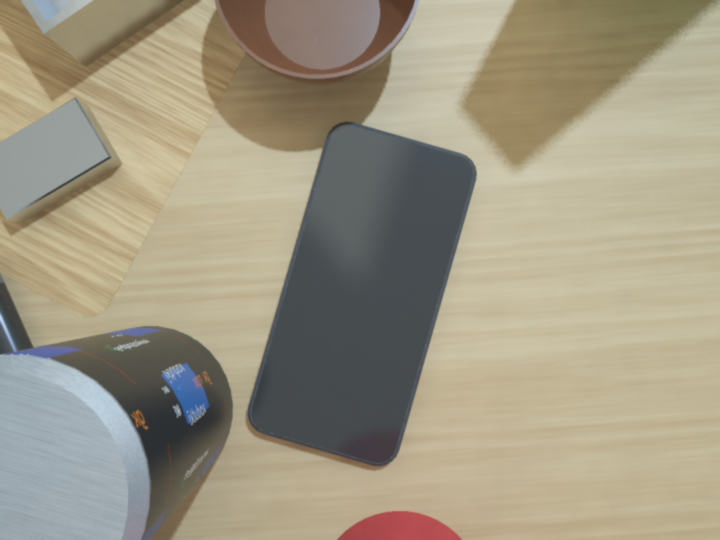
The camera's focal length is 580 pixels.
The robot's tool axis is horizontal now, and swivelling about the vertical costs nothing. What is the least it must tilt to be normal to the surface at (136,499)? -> 45 degrees
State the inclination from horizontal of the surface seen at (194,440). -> 90 degrees
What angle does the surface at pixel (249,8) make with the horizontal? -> 55 degrees
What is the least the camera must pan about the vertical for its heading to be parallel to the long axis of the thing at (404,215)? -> 17 degrees
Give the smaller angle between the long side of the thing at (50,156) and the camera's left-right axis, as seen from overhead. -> 31 degrees
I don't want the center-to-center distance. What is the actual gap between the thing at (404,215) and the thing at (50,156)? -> 8.6 cm
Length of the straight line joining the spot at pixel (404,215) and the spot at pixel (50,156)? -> 15.6 cm
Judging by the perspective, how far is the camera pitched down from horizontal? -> 89 degrees
